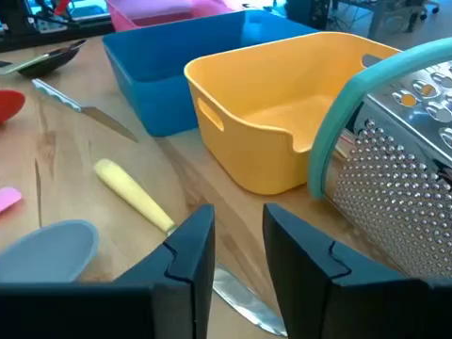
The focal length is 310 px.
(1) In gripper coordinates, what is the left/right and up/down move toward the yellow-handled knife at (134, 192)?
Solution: Left: 0.079 meters, down: 0.054 meters.
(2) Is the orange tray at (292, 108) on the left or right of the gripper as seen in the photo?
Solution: Right.
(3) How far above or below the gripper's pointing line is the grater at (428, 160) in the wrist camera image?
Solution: Up: 0.006 meters.
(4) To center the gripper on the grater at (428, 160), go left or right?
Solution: Right.
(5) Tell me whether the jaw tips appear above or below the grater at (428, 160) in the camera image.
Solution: Below.
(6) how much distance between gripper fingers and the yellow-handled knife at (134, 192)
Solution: Roughly 0.166 meters.
